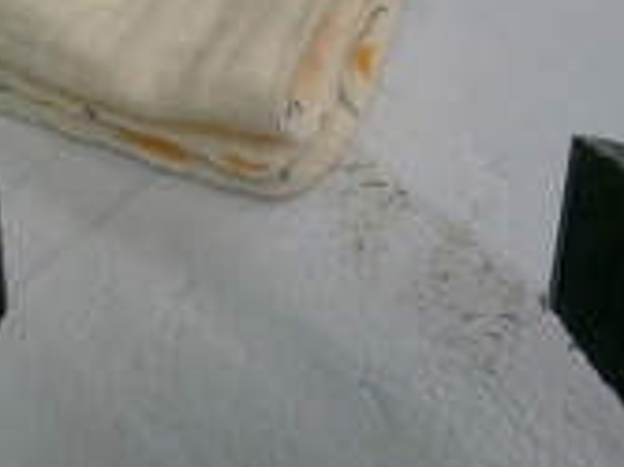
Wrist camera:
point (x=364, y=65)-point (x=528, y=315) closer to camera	point (x=528, y=315)
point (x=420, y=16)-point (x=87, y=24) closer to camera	point (x=87, y=24)
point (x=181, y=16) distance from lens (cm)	16.8
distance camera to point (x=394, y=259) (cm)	16.0
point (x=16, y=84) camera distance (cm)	17.4
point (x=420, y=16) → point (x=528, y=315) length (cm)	7.8
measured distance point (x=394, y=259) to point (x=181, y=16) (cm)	6.7
